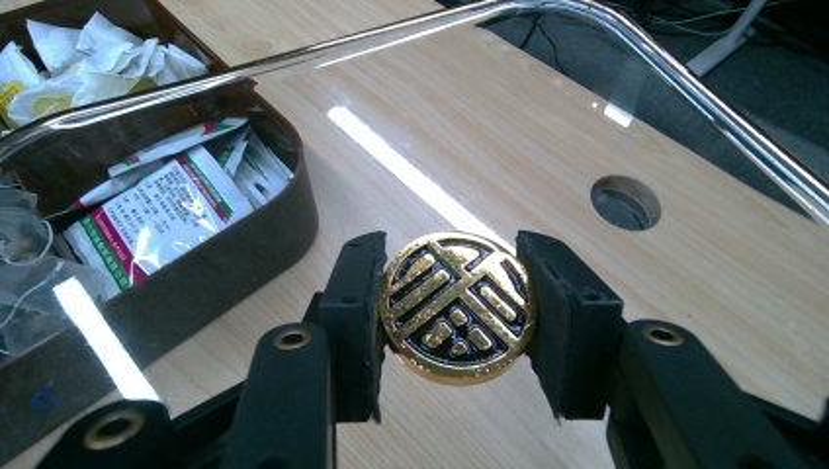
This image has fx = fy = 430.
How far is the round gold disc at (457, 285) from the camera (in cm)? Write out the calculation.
Actual span ≈ 3.1 cm
Endpoints: (457, 233), (457, 383)
Span in pixels = 383 - 233 = 150 px
Distance = focal length × actual span / span in pixels = 430 × 3.1 / 150 = 8.9 cm
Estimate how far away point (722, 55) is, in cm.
144.1
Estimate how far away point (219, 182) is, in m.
0.23
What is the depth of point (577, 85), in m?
0.37
